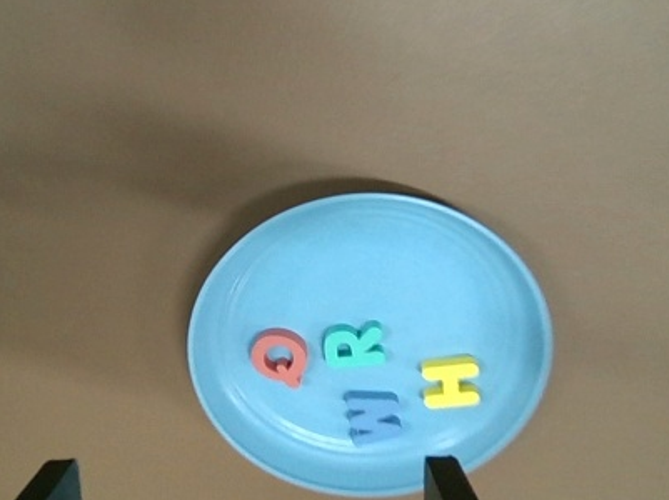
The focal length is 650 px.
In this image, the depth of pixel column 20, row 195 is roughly three hundred thirty-nine millimetres.
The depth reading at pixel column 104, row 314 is three hundred seventy-two millimetres.
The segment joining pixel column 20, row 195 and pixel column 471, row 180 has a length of two hundred forty-one millimetres.
